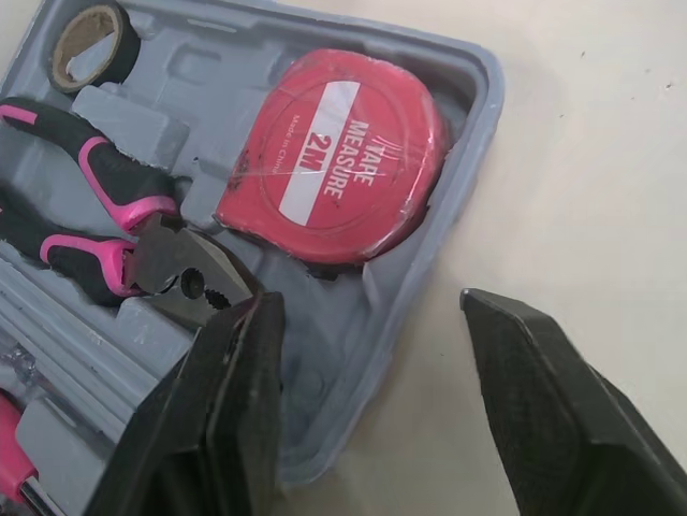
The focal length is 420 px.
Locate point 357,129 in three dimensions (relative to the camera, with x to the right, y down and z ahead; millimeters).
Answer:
(4, -33, 104)

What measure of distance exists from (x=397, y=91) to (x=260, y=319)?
2.52 inches

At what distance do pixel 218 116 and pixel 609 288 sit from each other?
129 mm

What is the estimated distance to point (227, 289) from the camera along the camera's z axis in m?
0.11

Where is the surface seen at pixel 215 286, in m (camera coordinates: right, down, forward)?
(-0.033, 0.007, 0.110)

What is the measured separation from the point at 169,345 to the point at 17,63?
15.2 cm

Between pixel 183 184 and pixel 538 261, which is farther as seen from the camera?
pixel 183 184

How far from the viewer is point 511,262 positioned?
111 millimetres

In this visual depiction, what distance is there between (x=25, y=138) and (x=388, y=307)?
174 mm

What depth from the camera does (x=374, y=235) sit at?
3.91 inches

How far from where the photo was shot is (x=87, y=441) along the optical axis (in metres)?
0.12

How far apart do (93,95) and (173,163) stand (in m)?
0.05

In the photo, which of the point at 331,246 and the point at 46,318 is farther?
the point at 46,318

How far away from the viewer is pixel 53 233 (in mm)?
144

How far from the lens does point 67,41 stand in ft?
0.57

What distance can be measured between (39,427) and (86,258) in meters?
0.06

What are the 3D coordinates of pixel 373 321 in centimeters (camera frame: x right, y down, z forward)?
(0.7, 1.5, 10.0)

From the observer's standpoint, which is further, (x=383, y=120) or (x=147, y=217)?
(x=147, y=217)

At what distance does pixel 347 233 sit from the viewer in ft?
0.33

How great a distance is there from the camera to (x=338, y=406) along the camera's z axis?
0.325 feet

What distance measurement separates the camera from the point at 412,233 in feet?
0.33
